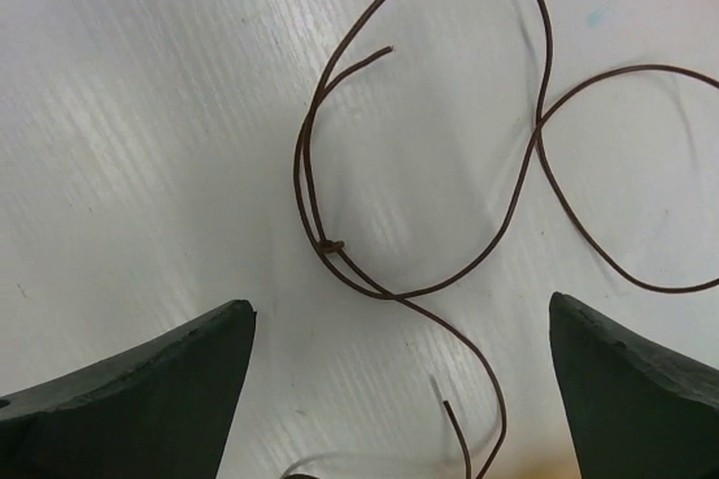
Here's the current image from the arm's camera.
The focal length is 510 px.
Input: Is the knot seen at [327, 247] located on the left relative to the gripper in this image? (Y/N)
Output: Y
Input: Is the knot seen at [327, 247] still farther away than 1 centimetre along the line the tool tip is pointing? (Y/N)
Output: Y
